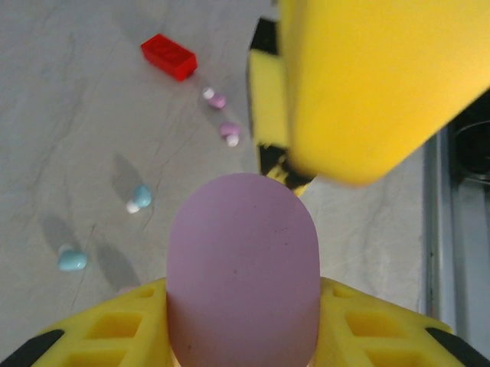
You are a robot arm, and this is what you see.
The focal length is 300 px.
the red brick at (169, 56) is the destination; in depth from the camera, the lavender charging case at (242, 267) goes farther
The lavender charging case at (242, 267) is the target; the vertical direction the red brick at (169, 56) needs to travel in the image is down.
